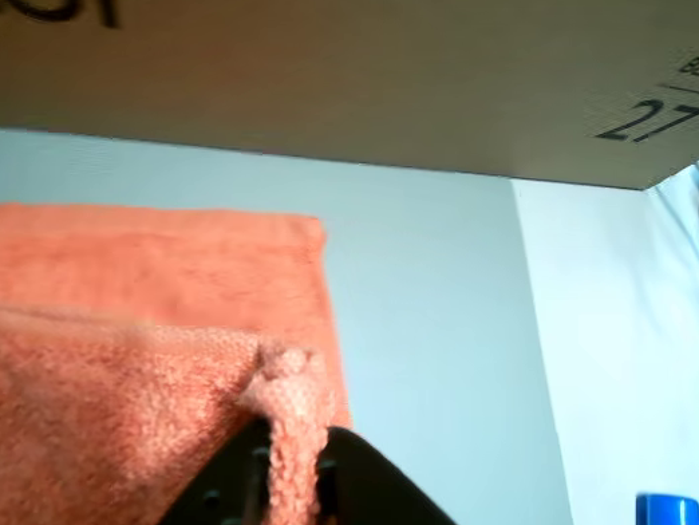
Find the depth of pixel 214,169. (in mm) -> The depth is 181mm.
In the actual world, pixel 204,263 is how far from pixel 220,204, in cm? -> That's roughly 1.5cm.
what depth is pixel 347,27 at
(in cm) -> Maybe 14.3cm.
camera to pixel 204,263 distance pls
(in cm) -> Its depth is about 16.7cm.
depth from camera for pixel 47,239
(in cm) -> Approximately 15.7cm.
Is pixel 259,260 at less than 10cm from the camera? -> no
